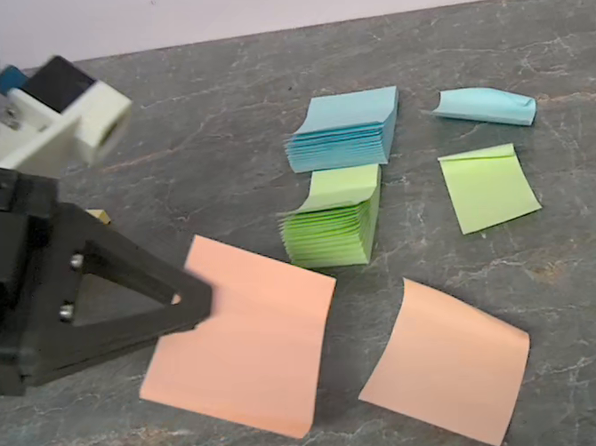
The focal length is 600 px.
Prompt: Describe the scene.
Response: Sticky notes in blue, green and salmon-orange are laid out on a dark grey, stone-patterned surface. There are thick stacks of blue and green notes, with loose sheets around them. Black and white gripper parts reach in from the left.

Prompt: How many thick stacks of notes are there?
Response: Two

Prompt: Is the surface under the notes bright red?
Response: No, the surface is dark grey with a veined, stone-like pattern.

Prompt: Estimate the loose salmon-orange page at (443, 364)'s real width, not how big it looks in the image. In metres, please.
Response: 0.07 meters.

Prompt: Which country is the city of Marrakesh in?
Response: Morocco

